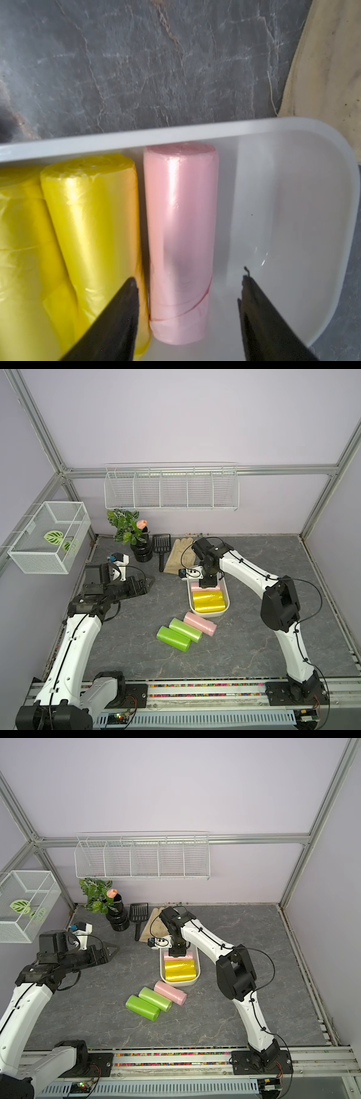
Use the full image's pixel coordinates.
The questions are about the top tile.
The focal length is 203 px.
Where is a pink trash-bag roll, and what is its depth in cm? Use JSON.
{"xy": [181, 219], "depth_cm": 11.0}
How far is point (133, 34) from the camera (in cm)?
12.3
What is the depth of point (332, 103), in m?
0.158
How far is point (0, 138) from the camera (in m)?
0.124
